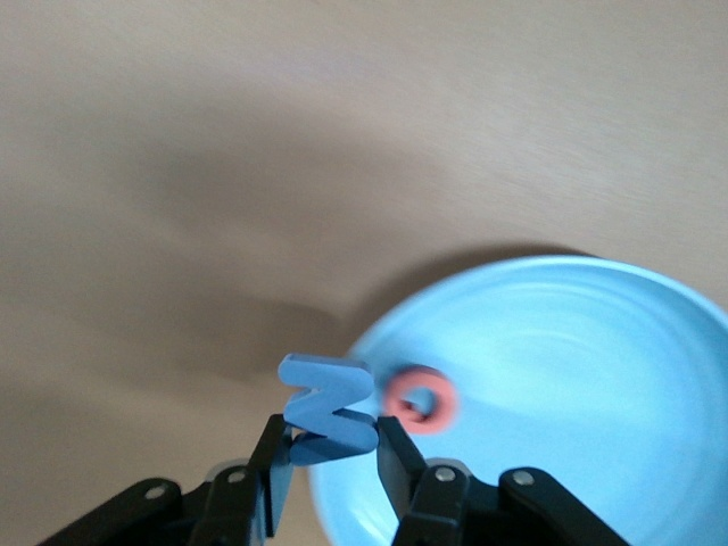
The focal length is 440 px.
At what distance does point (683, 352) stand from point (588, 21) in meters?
0.142

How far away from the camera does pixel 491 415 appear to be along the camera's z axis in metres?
0.205

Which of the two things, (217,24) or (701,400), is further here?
(701,400)

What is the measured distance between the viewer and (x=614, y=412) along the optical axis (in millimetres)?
202

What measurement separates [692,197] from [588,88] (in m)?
0.063

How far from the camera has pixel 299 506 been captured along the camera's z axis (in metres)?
0.229

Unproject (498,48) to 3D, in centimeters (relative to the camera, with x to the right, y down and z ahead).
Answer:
(5.1, -8.7, 16.8)

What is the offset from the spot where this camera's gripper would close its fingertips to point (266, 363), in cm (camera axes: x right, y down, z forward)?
(-3.7, -1.8, 4.4)

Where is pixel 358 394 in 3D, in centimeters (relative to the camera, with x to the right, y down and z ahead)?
(-0.3, 3.8, 14.0)

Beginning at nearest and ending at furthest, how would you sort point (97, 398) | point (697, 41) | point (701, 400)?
point (697, 41), point (701, 400), point (97, 398)

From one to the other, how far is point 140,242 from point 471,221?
146 mm

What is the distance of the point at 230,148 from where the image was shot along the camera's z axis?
0.183m

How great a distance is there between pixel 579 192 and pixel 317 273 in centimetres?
11.5

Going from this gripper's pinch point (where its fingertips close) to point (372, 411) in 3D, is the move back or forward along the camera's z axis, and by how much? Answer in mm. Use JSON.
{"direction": "forward", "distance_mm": 41}

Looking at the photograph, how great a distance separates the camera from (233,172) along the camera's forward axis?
0.186 m

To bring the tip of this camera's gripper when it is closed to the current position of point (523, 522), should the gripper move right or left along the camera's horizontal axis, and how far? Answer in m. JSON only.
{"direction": "right", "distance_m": 0.045}

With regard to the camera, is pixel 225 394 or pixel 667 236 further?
pixel 225 394

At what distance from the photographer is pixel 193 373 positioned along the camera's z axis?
211 mm

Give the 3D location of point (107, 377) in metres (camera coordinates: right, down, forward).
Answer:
(-0.127, 0.050, 0.214)

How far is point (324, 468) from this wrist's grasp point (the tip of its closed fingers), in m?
0.046

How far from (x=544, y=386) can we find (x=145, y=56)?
22.1 cm

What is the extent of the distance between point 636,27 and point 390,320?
14.4cm

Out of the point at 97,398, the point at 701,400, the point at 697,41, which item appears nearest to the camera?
the point at 697,41

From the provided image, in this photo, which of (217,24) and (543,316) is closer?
(217,24)

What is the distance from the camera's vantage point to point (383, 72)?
0.566ft

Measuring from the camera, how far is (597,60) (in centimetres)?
16.8

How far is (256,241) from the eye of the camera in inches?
7.59
